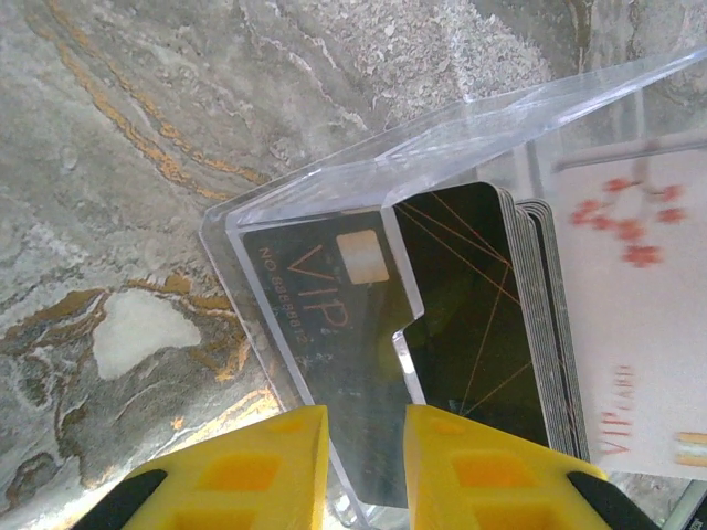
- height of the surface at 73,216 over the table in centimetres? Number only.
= 0.0
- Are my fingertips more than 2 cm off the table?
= Yes
